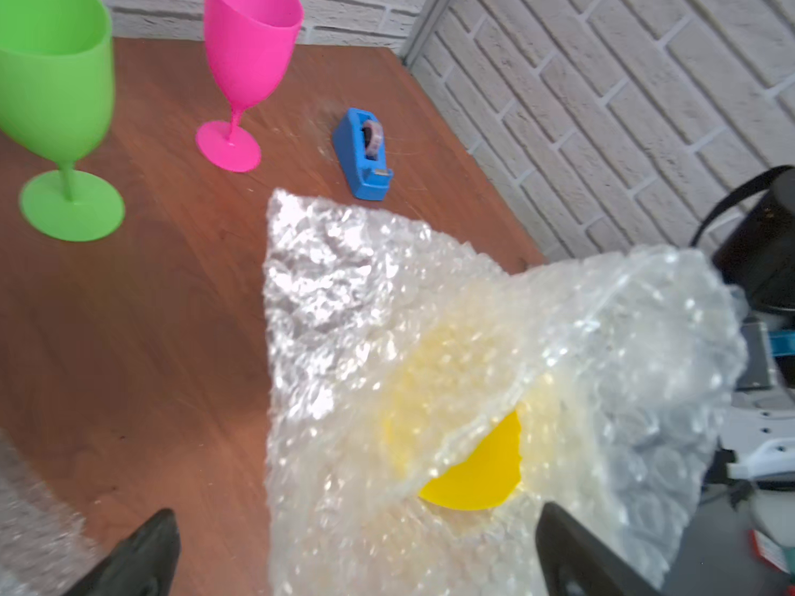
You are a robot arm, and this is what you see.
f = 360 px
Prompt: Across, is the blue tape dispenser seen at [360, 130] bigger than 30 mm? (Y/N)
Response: Y

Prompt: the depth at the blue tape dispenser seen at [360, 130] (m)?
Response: 0.494 m

